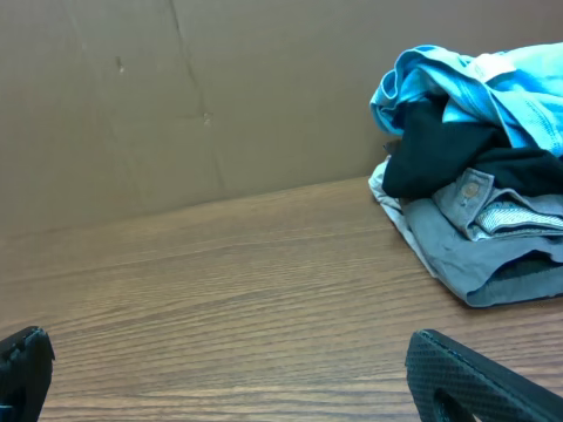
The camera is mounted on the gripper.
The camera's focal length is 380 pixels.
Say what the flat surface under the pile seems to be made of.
It seems to be made of wood, or something with a wood-grain finish.
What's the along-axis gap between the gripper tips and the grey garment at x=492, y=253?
Along where the gripper points, the separation between its tips and the grey garment at x=492, y=253 is 7.7 inches.
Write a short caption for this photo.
Crumpled clothes piled on a table
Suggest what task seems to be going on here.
The gripper may be about to pick up, sort or fold clothes.
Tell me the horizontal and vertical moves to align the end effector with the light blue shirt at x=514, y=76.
Lining the jaws up with the light blue shirt at x=514, y=76 requires a translation of 9.9 inches right and 1.6 inches up.
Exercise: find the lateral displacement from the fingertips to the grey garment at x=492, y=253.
With respect to the gripper tips, the lateral displacement of the grey garment at x=492, y=253 is 8.4 inches right.
